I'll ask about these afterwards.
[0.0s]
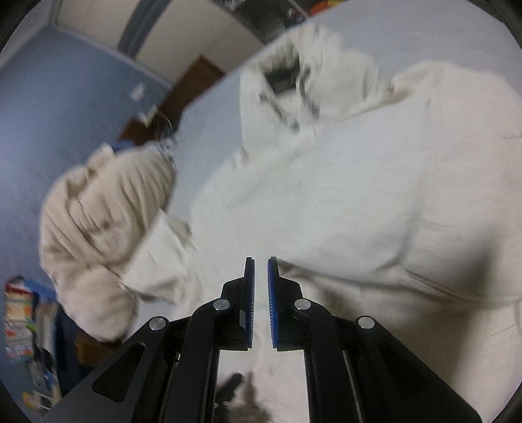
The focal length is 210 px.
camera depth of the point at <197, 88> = 101.8 cm
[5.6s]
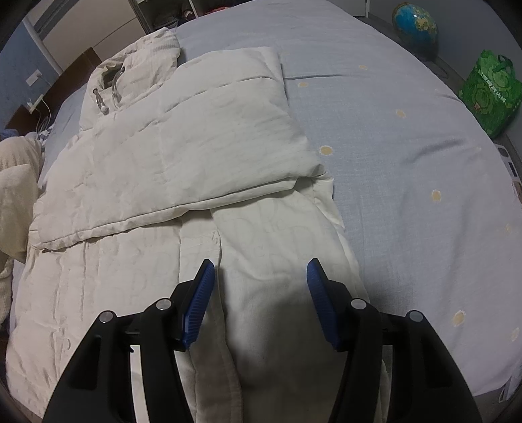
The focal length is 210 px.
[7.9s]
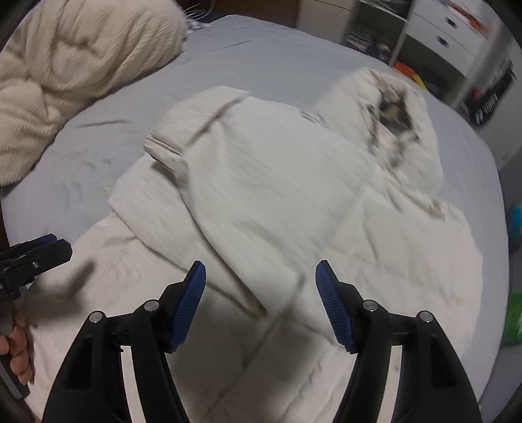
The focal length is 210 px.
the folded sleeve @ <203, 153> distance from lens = 15.7 cm
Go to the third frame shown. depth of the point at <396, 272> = 20.5 cm
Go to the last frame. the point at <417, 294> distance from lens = 19.0 cm
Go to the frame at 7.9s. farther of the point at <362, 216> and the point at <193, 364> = The point at <362, 216>
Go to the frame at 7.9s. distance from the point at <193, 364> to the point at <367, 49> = 186.5 cm
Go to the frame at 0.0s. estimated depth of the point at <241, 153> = 37.3 cm
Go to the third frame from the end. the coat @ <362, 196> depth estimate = 18.9 cm
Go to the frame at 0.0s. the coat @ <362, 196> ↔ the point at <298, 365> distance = 18.1 cm
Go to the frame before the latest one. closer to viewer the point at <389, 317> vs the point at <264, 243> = The point at <389, 317>
